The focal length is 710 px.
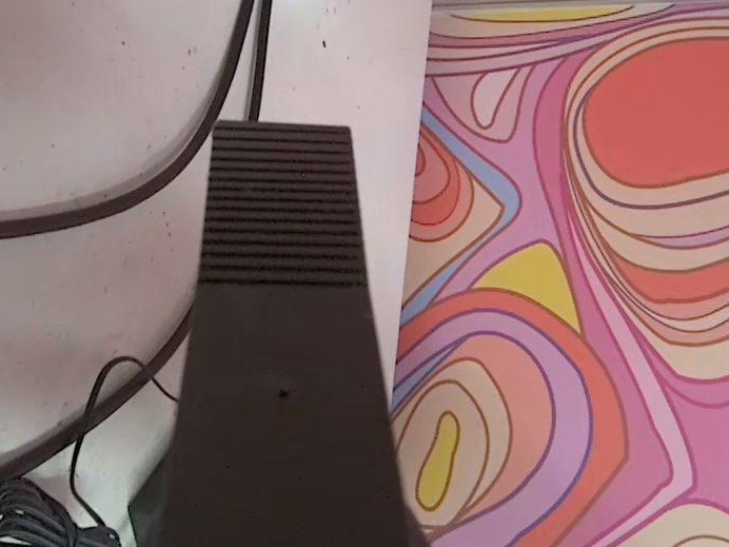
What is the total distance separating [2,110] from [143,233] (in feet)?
0.327

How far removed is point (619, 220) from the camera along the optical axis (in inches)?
31.53

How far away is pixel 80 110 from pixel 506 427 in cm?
62.9

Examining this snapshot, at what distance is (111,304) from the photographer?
300mm

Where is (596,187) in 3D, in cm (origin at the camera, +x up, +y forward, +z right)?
(9.5, 81.3, 25.2)

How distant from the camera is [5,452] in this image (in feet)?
0.830

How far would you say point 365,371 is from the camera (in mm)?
87

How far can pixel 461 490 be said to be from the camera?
2.644ft

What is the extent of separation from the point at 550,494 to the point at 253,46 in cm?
55.7

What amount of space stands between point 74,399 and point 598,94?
2.324 ft

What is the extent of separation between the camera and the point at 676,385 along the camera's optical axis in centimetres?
76.4

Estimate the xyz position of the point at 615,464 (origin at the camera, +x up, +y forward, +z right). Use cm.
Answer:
(-16.6, 77.0, 24.0)

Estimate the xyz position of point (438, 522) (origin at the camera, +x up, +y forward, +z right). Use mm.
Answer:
(-235, 807, 71)

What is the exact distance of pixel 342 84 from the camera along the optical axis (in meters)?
0.556

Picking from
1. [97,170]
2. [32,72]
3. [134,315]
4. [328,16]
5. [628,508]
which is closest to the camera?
[32,72]

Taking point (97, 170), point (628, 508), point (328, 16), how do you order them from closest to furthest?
point (97, 170) < point (328, 16) < point (628, 508)

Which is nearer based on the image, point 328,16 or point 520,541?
point 328,16

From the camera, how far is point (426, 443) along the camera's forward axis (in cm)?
82.2

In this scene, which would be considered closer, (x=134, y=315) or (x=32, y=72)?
(x=32, y=72)

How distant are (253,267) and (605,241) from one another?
0.754 meters

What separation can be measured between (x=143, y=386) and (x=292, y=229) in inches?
9.86

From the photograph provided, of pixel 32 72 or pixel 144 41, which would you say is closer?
pixel 32 72

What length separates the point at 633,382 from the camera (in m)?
0.776
